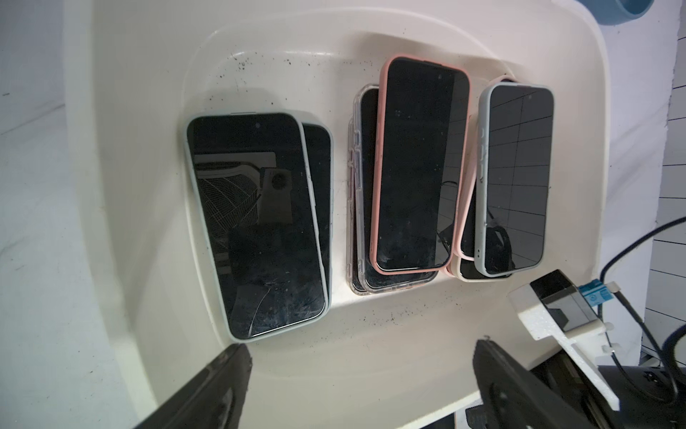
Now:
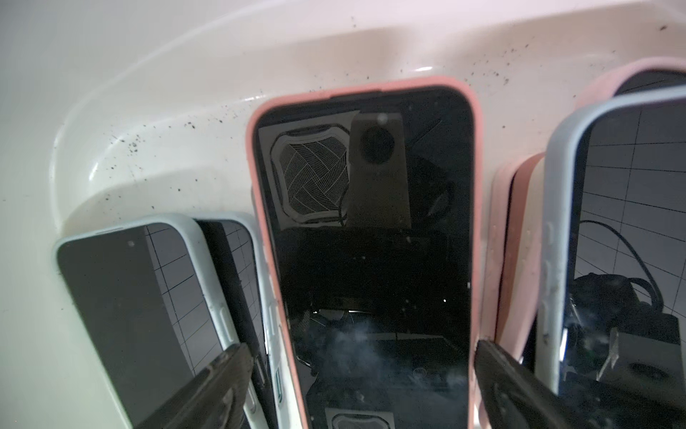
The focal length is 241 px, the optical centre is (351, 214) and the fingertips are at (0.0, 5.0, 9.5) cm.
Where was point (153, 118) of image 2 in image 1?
[265, 49]
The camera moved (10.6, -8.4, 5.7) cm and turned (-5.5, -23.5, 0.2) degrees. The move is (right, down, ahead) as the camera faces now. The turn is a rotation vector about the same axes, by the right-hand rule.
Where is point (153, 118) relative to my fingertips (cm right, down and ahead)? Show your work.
Same point in image 1: (265, 49)
Lens distortion: small
Without the rotation = (265, 49) rotated by (5.5, 23.5, -0.2) degrees = (364, 24)
Shift in x = 364 - 153 = 211 px
Pixels from centre = 364 - 351 = 13 px
Depth = (focal length * move right - pixels from centre * move ahead) / shift = (241 * 10.6 - 13 * 5.7) / 211 = (2554.6 - 74.1) / 211 = 2480.5 / 211 = 11.8 cm
Right of the camera: about -9.8 cm
Down from the camera: about -4.4 cm
From the fingertips = (right, down, depth) - fingertips = (-9.8, -4.4, 11.8) - (0.0, 5.0, 9.5) = (-9.8, -9.4, 2.3) cm
If I closed now, would that point be between the fingertips? no
